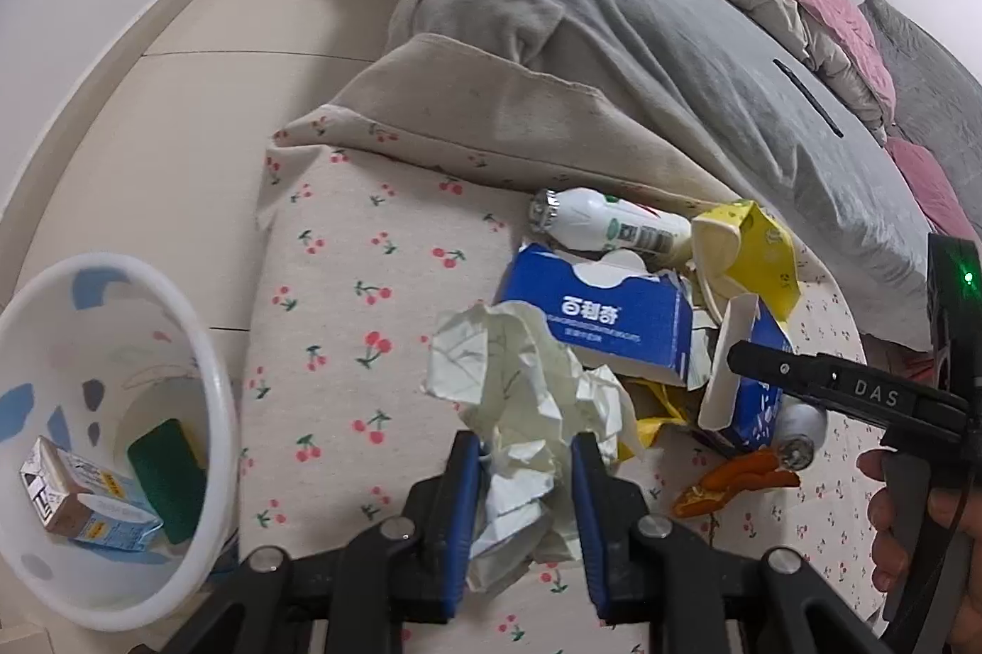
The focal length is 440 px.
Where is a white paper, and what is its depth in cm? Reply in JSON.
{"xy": [528, 395], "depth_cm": 12.0}
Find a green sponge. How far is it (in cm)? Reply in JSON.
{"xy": [169, 472], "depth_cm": 23.2}
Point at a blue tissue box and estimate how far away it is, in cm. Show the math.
Position in the image: (622, 318)
Edges: (503, 288), (691, 326)
Size in pixels = √((691 − 503)² + (326 − 288)²) = 192 px
Actual size ≈ 9.8 cm
Distance = focal length × actual size ÷ size in pixels = 440 × 9.8 ÷ 192 = 22.5 cm
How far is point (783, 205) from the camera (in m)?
0.340
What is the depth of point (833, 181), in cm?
35.0
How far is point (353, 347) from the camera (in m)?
0.185
